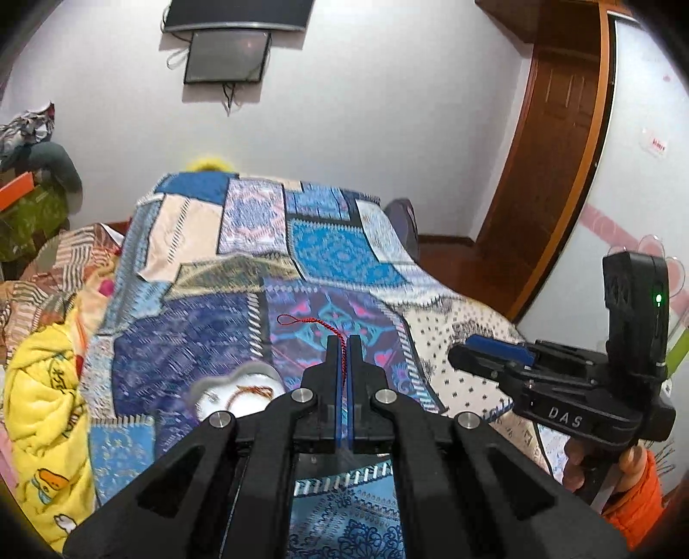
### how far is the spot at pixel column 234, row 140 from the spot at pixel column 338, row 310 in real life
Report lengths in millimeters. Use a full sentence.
A string stretched from the spot at pixel column 338, row 310 to the spot at pixel column 234, row 140 would measure 1237mm.

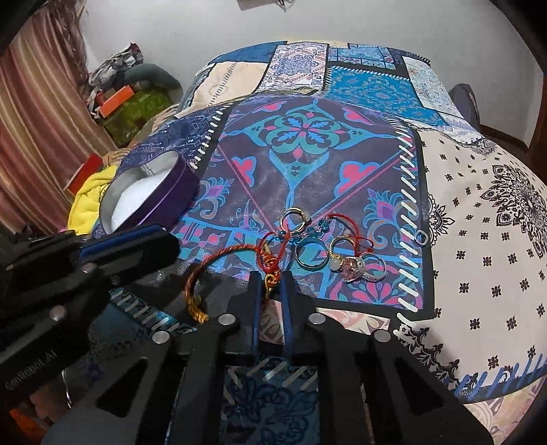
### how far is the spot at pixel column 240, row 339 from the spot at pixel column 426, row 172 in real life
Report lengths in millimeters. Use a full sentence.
A string stretched from the spot at pixel column 426, row 172 to the spot at pixel column 240, row 339 would measure 170mm.

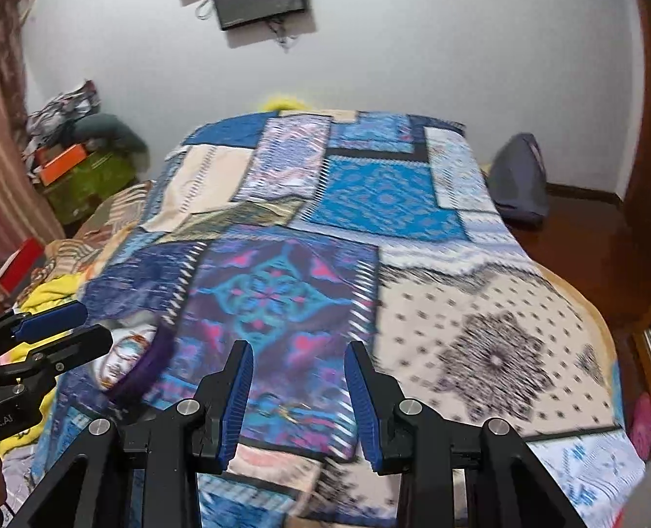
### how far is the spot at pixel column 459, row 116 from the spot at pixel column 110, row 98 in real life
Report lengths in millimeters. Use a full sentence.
A string stretched from the spot at pixel column 110, row 98 to the spot at pixel column 459, row 116 would measure 1895mm.

